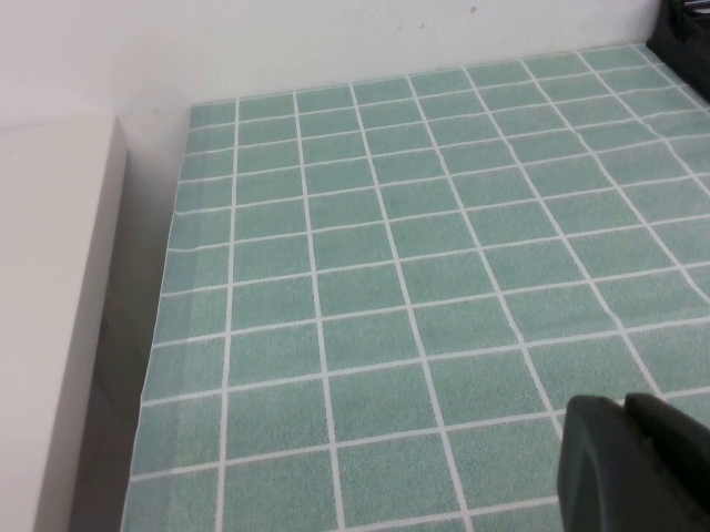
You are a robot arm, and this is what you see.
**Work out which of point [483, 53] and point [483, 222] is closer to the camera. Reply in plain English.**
Point [483, 222] sits closer.

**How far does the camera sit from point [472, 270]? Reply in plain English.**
Roughly 379 millimeters.

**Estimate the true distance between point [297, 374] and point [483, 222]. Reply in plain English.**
Looks like 156 millimeters.

